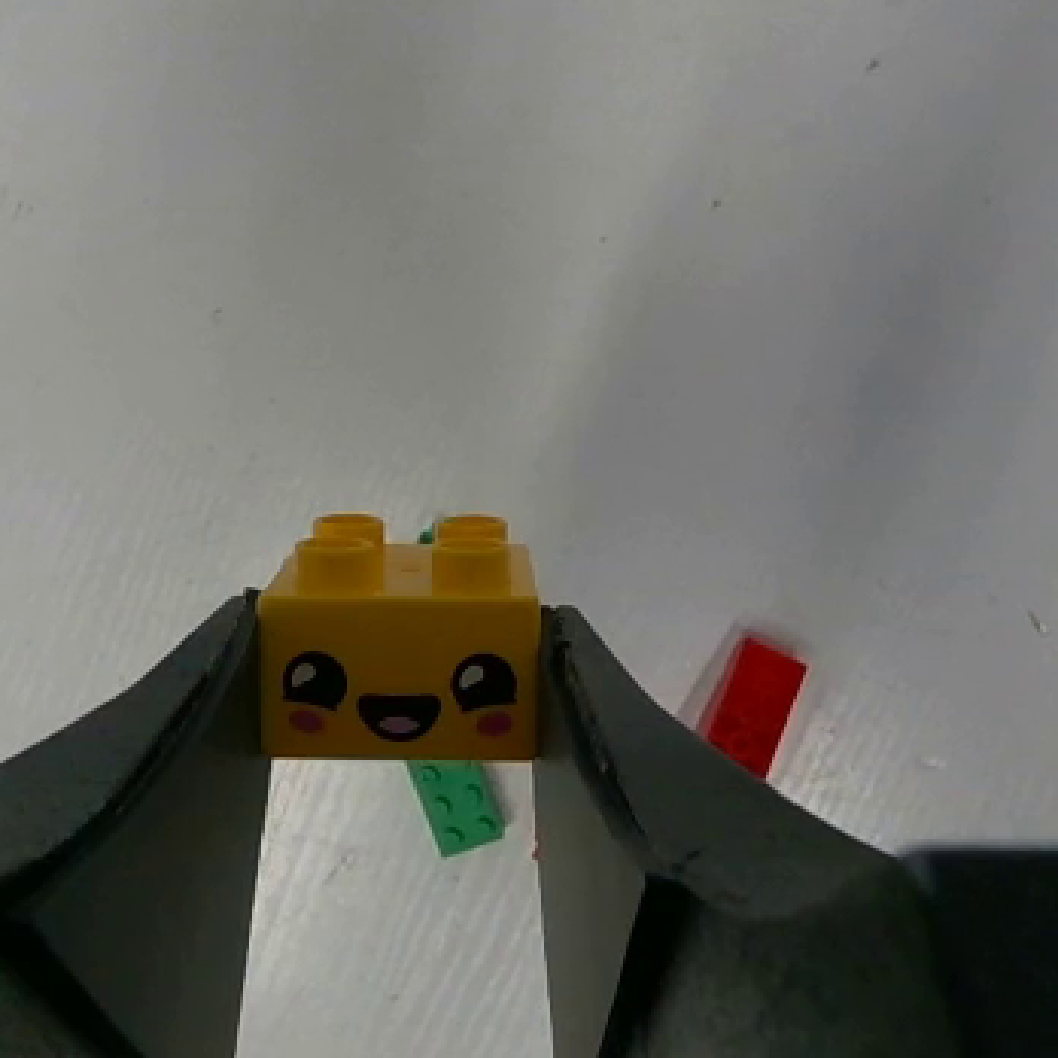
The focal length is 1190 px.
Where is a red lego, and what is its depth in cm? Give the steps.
Position in the image: (749, 709)
Endpoints: (718, 689), (788, 720)
Apparent size = √((788 - 718)² + (720 - 689)²) = 77 px
Real size ≈ 1.8 cm
Distance from the camera = focal length × real size / apparent size = 1190 × 1.8 / 77 = 27.8 cm
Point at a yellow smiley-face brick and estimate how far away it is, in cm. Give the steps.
Position in the image: (399, 649)
Endpoints: (262, 636), (539, 636)
Apparent size = 539 - 262 = 277 px
Real size ≈ 3.1 cm
Distance from the camera = focal length × real size / apparent size = 1190 × 3.1 / 277 = 13.3 cm
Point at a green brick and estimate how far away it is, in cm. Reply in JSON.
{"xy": [460, 807], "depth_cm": 28.3}
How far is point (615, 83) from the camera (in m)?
0.284
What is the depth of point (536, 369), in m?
0.287
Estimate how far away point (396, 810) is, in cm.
29.2
